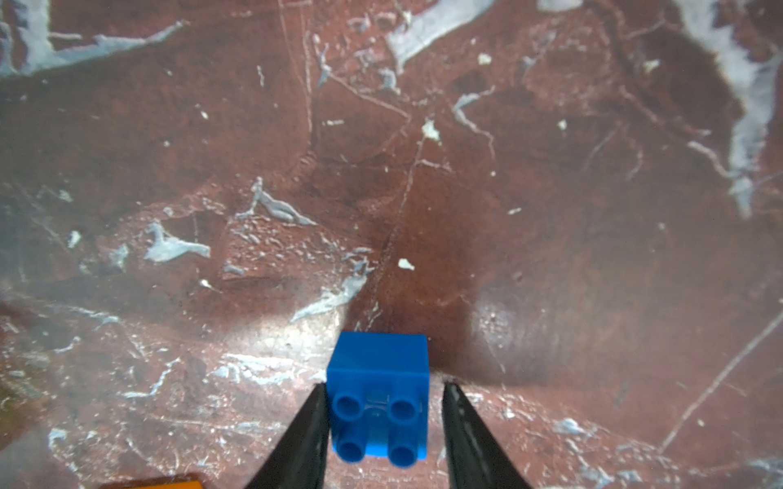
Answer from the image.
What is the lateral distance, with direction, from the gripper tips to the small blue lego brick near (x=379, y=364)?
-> left 0.2 cm
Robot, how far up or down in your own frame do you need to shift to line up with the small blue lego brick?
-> up 1.7 cm
